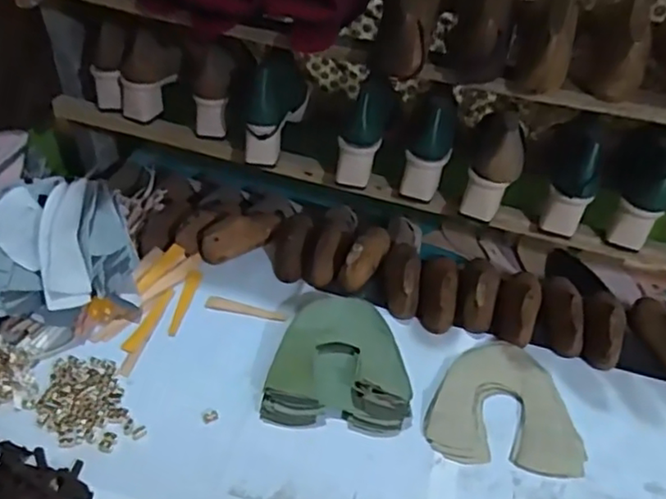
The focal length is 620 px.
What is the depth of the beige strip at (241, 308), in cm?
85.4
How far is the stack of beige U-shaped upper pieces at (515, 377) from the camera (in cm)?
75.4
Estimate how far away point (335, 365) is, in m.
0.750
